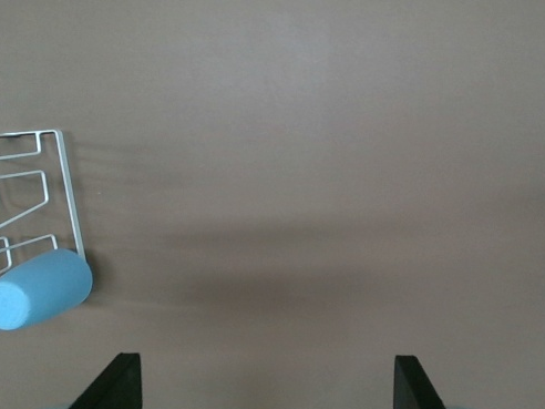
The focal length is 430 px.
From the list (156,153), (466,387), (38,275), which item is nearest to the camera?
(38,275)

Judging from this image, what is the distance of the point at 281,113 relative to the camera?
578mm

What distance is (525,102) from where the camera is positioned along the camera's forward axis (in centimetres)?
56.3

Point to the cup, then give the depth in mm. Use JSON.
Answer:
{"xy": [38, 289], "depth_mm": 489}

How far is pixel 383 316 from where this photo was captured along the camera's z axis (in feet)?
2.05

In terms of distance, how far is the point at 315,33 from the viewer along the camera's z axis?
0.56 m

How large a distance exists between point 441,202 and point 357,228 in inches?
4.89

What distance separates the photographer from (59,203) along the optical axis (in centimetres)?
61.4

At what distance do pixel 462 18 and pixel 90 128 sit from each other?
518 millimetres

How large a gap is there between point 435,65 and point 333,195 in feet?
0.72

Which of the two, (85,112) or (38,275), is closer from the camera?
(38,275)

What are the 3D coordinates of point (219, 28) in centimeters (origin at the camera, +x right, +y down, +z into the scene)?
(-6.8, -23.0, 56.1)

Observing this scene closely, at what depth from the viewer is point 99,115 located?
58.9 cm

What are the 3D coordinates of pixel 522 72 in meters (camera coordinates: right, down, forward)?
(0.337, -0.178, 0.556)

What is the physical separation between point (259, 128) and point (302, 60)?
10.6 cm

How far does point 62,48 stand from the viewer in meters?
0.57

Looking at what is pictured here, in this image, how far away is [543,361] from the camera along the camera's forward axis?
0.63m

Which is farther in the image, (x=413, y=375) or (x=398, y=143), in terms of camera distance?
(x=398, y=143)
